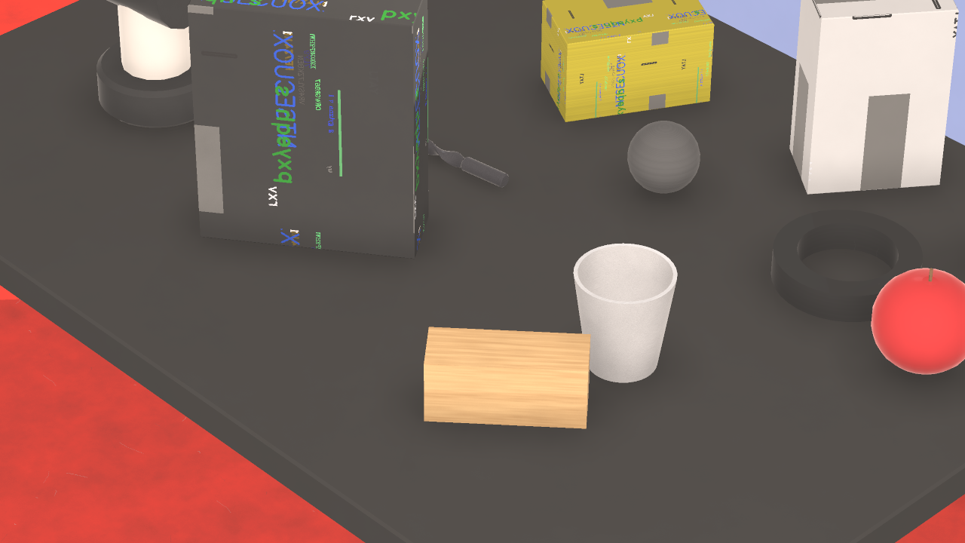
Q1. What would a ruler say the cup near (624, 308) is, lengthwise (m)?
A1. 0.10 meters

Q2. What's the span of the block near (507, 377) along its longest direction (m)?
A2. 0.12 meters

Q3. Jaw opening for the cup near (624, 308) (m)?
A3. 0.06 meters

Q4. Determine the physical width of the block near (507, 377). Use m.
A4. 0.07 meters

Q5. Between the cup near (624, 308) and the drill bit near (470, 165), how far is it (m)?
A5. 0.30 meters

